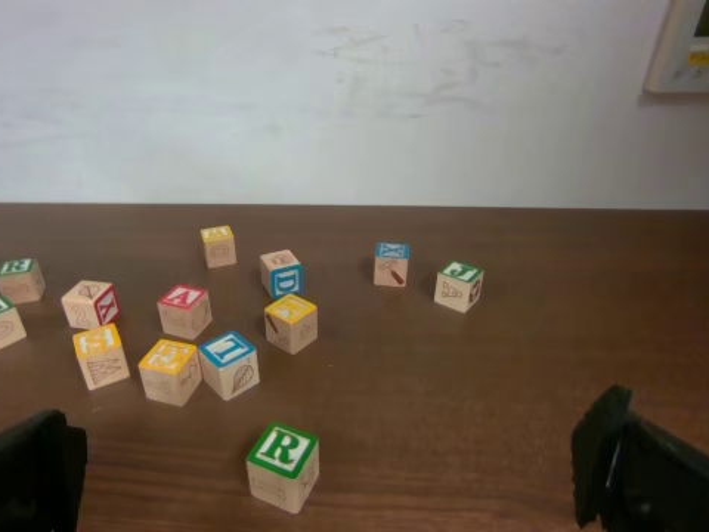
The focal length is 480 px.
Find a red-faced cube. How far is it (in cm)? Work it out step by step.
Position in the image: (92, 302)
Edge pixels: (65, 312), (115, 295)
Span in the image = √((115 - 65)² + (312 - 295)²) = 53 px
Actual span ≈ 4.2 cm
Distance = focal length · actual span / span in the image = 480 · 4.2 / 53 = 38.0 cm
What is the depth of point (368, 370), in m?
0.36
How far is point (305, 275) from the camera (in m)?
0.48
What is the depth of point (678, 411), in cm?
31.6
